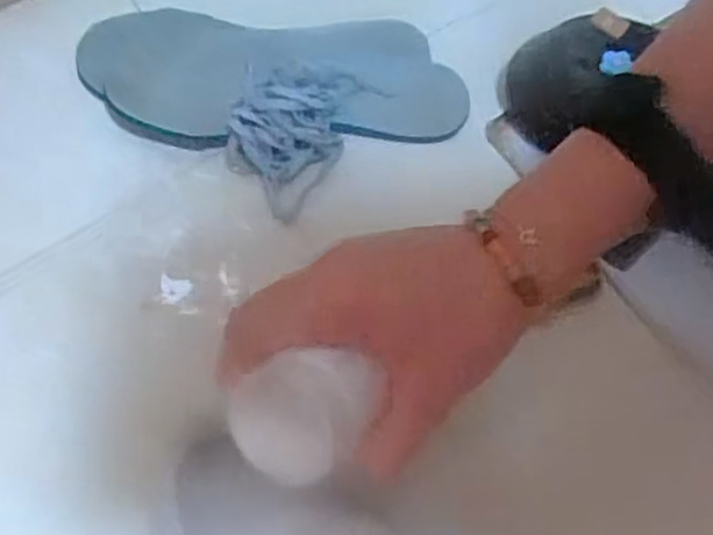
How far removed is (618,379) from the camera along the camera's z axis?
482 millimetres

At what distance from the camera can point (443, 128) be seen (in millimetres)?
543

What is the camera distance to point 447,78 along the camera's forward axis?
0.552 m

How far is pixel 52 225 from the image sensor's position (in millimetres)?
515

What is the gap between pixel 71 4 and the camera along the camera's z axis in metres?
0.572

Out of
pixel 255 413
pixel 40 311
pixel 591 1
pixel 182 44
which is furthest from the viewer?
pixel 591 1

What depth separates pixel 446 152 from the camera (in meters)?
0.541

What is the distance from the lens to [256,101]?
20.82 inches

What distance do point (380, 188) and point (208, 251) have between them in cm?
11.6

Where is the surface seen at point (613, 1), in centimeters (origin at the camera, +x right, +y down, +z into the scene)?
(19.0, -19.6, 62.3)

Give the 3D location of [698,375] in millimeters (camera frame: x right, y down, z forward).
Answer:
(197, 62, 485)

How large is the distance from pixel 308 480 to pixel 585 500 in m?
0.212

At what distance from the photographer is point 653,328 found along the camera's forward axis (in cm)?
48.3

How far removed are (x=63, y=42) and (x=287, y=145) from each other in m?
0.178

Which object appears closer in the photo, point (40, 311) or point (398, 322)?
point (398, 322)

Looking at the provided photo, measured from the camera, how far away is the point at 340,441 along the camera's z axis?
12.85 inches

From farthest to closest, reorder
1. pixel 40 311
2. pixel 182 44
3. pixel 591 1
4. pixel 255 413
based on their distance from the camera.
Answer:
pixel 591 1 → pixel 182 44 → pixel 40 311 → pixel 255 413

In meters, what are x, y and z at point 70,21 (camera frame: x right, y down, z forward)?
(-0.193, -0.166, 0.570)

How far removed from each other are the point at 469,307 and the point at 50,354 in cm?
26.2

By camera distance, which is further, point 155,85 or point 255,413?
point 155,85

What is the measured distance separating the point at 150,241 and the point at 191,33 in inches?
5.66

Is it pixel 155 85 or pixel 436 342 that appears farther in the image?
pixel 155 85

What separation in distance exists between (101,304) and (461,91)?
0.857 feet
